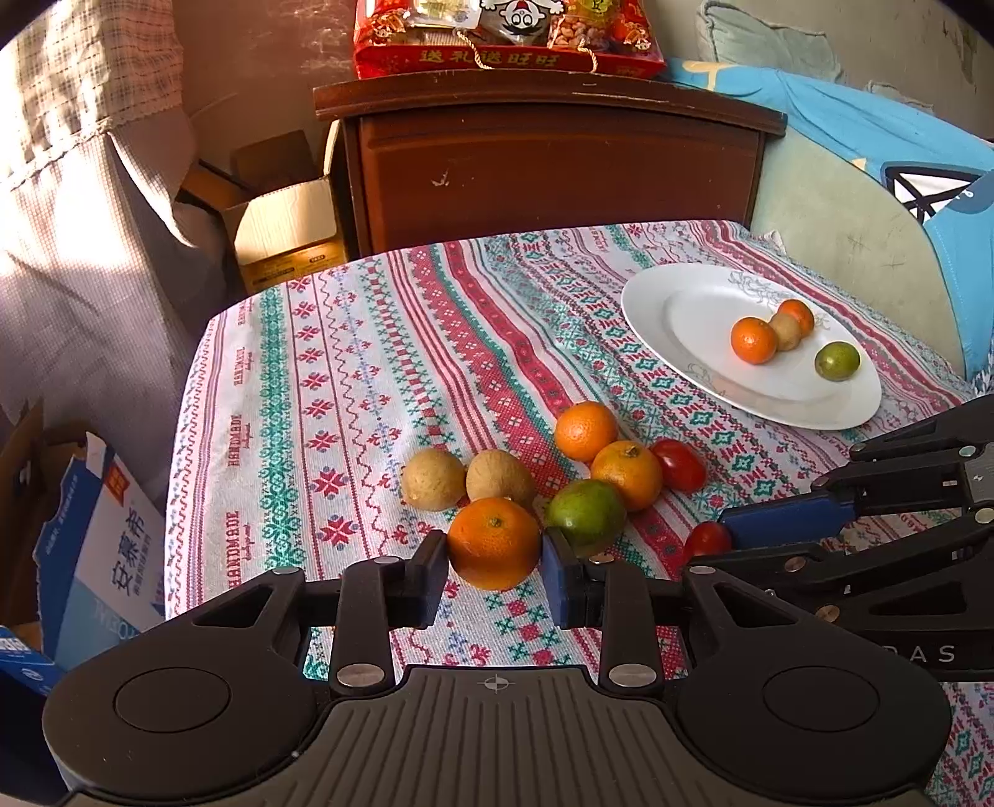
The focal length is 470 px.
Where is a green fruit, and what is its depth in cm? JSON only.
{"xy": [588, 515], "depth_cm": 16.3}
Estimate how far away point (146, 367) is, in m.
0.374
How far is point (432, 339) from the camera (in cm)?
29.5
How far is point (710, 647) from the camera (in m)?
0.068
